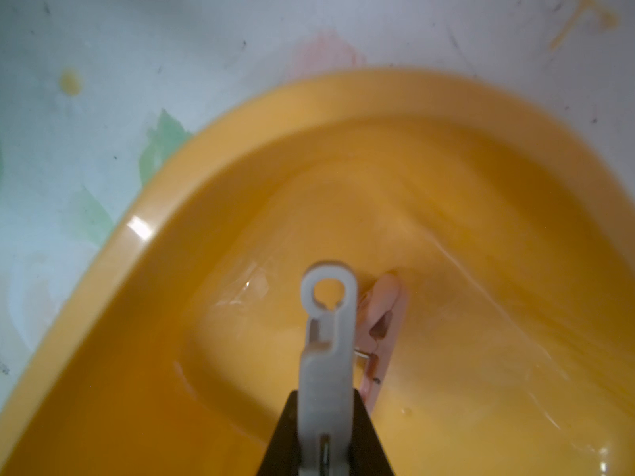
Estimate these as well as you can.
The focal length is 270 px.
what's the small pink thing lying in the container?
It's a clothespin.
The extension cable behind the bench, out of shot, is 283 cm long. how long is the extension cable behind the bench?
It's 283 cm long.
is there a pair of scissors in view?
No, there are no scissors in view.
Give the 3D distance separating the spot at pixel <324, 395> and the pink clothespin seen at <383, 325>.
approximately 5.4 centimetres
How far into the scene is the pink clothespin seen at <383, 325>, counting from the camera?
approximately 11.2 centimetres
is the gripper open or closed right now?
It looks closed, with the black fingers together around the grey piece.
